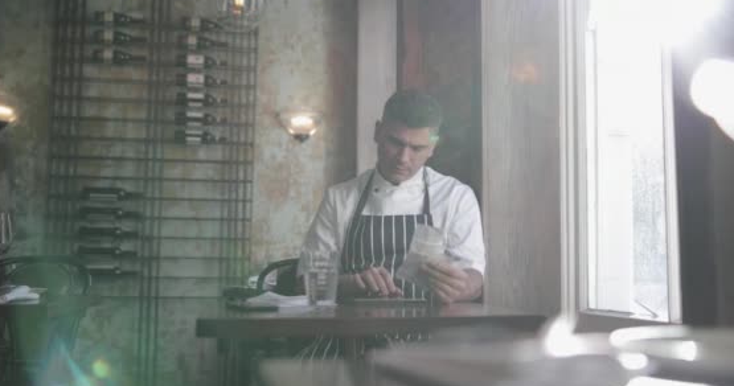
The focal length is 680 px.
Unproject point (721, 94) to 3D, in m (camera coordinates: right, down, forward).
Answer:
(1.00, -0.28, 1.90)

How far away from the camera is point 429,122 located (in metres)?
3.40

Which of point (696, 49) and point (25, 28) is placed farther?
point (25, 28)

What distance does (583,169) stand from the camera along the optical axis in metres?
3.07

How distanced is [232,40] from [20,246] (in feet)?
8.45

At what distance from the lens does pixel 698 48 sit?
6.53ft

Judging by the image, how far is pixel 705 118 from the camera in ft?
6.49

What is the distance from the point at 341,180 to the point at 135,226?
189cm

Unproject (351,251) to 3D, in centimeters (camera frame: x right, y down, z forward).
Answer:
(-8, 30, 350)

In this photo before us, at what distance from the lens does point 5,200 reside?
19.0 ft

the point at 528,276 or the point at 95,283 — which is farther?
the point at 95,283

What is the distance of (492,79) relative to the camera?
148 inches

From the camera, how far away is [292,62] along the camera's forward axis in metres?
6.40

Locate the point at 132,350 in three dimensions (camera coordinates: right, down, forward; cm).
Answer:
(-204, 138, 588)

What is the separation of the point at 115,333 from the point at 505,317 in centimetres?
467

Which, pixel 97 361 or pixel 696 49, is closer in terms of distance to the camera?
pixel 696 49

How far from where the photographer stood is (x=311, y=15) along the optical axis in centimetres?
647

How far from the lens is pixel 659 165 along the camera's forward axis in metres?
2.65

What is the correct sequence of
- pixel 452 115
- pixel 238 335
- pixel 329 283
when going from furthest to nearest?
pixel 452 115
pixel 329 283
pixel 238 335

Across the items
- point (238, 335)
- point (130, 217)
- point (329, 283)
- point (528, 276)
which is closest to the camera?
point (238, 335)

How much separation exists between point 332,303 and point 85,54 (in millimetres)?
4598

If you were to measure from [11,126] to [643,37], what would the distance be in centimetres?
524

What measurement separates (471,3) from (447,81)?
0.57 metres
